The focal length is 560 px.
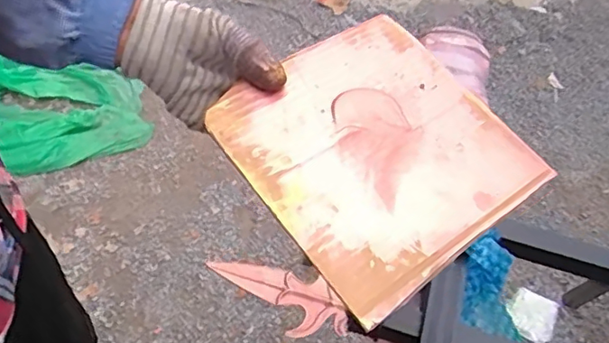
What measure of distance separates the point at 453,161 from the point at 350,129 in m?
0.071

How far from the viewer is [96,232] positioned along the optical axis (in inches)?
50.09

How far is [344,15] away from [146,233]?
115.5 cm

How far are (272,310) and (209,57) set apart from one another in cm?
87.4

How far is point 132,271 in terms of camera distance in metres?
1.221

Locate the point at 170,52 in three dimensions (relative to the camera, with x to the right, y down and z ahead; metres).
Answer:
(-0.089, -0.079, 0.370)

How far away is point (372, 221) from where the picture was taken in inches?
13.29

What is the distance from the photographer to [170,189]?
54.27 inches

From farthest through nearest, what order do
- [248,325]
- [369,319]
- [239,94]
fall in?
[248,325], [239,94], [369,319]

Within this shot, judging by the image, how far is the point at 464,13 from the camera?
6.613ft

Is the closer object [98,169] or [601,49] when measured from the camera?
[98,169]

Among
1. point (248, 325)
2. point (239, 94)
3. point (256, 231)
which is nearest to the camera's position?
point (239, 94)

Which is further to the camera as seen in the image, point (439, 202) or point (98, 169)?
point (98, 169)

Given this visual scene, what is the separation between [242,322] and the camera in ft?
3.816

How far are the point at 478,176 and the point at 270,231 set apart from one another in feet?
3.193

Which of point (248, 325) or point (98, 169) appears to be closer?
point (248, 325)

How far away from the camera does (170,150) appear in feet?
4.833

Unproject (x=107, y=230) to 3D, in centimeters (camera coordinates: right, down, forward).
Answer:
(-45.2, 13.6, 127.7)

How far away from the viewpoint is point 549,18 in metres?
2.288

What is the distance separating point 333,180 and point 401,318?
201mm

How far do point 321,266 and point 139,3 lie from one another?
8.29 inches

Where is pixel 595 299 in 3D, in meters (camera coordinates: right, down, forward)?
(0.642, 0.282, 1.240)

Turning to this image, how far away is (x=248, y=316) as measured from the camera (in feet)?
3.849
